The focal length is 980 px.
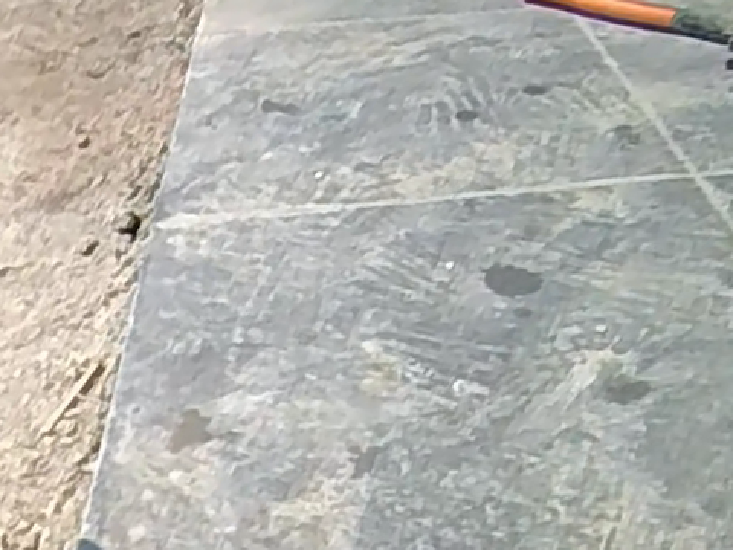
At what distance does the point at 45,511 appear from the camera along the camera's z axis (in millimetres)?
534

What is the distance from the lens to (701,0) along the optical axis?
104.8cm

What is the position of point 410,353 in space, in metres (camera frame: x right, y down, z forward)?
(0.025, 0.046, 0.570)

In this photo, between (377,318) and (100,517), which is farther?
(377,318)

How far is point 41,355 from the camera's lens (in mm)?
673

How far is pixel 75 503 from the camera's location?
53.4 cm

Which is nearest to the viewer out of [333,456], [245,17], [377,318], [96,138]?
[333,456]

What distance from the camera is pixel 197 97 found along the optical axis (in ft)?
3.03

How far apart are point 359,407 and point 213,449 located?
0.08 m

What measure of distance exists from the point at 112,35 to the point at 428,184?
2.165ft

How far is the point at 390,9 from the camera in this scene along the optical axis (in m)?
1.10

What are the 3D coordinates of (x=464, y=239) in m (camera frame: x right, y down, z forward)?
(0.068, -0.025, 0.677)

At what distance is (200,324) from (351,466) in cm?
16.4

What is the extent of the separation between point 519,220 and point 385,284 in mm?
120

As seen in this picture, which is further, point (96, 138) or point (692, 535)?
point (96, 138)

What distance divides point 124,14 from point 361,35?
458 millimetres

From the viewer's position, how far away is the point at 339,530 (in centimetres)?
46.1

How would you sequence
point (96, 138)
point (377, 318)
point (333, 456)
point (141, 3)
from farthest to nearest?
point (141, 3), point (96, 138), point (377, 318), point (333, 456)

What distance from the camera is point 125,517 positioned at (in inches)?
18.92

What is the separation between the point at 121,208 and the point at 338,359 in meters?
0.35

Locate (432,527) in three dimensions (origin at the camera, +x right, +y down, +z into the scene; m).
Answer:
(0.031, 0.118, 0.458)

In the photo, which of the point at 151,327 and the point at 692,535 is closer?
the point at 692,535

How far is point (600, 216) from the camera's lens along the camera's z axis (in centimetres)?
68.5
